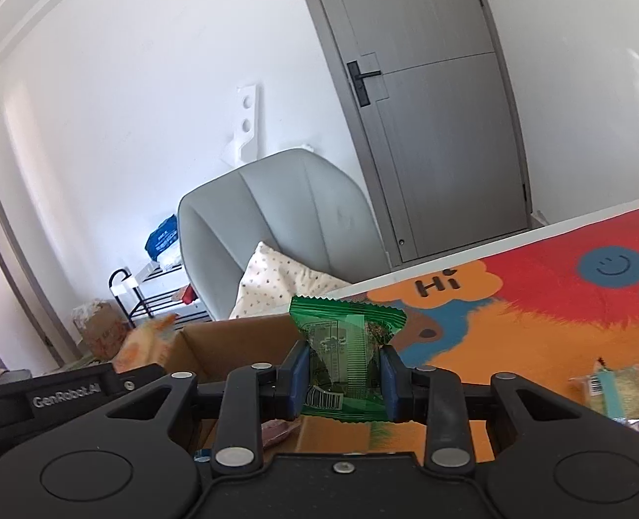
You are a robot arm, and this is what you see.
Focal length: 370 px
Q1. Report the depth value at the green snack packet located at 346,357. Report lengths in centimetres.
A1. It's about 12.0 cm away.

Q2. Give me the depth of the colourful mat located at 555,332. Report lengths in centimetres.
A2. Approximately 28.9 cm.

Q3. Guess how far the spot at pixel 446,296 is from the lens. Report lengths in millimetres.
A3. Maybe 409 mm.

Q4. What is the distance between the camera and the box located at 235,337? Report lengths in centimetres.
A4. Roughly 30.6 cm.

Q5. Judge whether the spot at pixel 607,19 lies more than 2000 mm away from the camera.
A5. no

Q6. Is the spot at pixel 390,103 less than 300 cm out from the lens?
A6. yes

